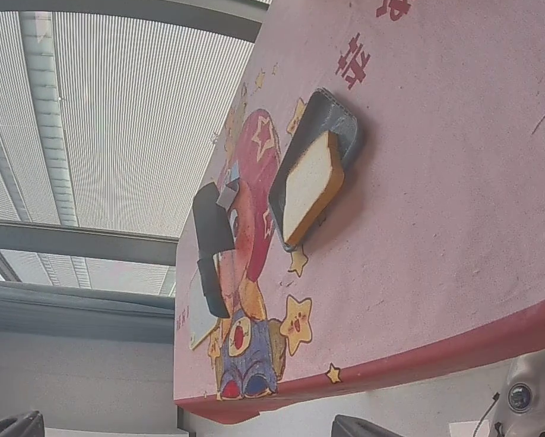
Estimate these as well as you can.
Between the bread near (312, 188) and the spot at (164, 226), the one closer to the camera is the bread near (312, 188).
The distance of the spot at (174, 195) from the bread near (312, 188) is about one hundred thirty-three centimetres.
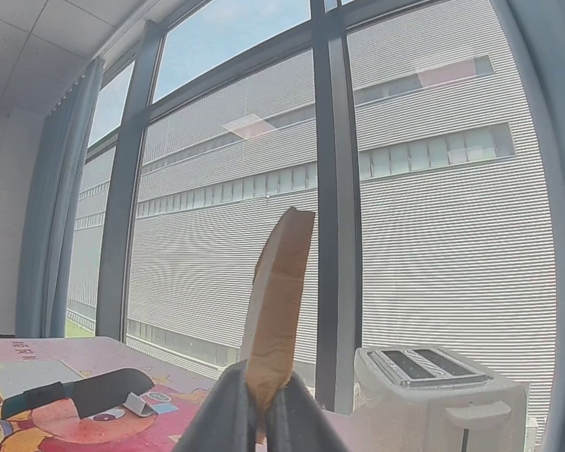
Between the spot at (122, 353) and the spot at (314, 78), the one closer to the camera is the spot at (122, 353).
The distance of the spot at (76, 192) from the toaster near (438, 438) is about two hundred sixty-one centimetres.
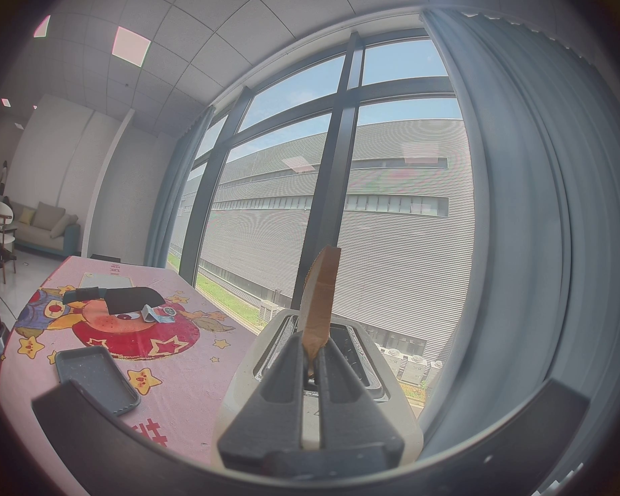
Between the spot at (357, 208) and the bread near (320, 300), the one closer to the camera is the bread near (320, 300).
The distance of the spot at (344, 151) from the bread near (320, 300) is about eighty-five centimetres.
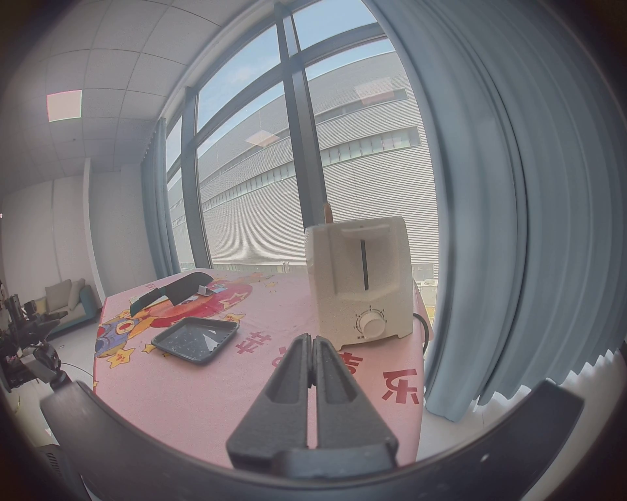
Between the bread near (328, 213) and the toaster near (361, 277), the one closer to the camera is the toaster.
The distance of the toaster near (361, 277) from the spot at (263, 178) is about one hundred three centimetres.
